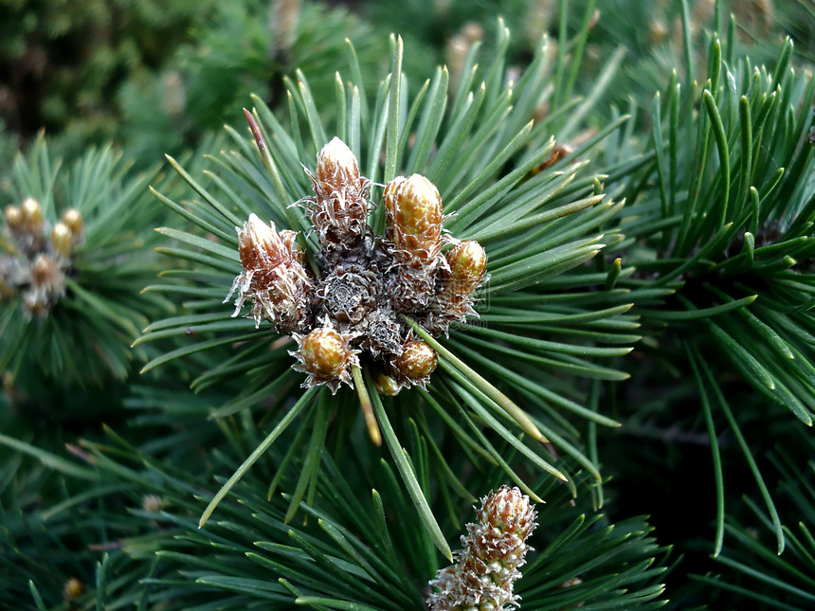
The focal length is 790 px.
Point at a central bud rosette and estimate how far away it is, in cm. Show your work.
Pixel: (361, 277)
Edge pixels: (242, 265), (477, 286)
Apparent size = sqrt((477 - 242)^2 + (286 - 265)^2) = 236 px
Real size: about 3.4 cm
Distance = focal length * real size / apparent size = 790 * 3.4 / 236 = 11.4 cm
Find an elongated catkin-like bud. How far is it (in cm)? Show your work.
Pixel: (487, 557)
Edge pixels: (457, 610), (523, 494)
Apparent size = sqrt((523 - 457)^2 + (610 - 494)^2) = 133 px
Real size: about 2.0 cm
Distance = focal length * real size / apparent size = 790 * 2.0 / 133 = 11.9 cm
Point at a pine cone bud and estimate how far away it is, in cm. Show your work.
Pixel: (271, 277)
Edge pixels: (251, 214), (288, 332)
Apparent size = sqrt((288 - 251)^2 + (332 - 214)^2) = 124 px
Real size: about 1.7 cm
Distance = focal length * real size / apparent size = 790 * 1.7 / 124 = 10.8 cm
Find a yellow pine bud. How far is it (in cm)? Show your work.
Pixel: (338, 198)
Edge pixels: (335, 137), (341, 249)
Apparent size = sqrt((341 - 335)^2 + (249 - 137)^2) = 112 px
Real size: about 1.6 cm
Distance = focal length * real size / apparent size = 790 * 1.6 / 112 = 11.3 cm
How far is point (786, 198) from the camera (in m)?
0.130
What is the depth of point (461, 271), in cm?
11.1
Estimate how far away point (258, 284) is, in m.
0.109
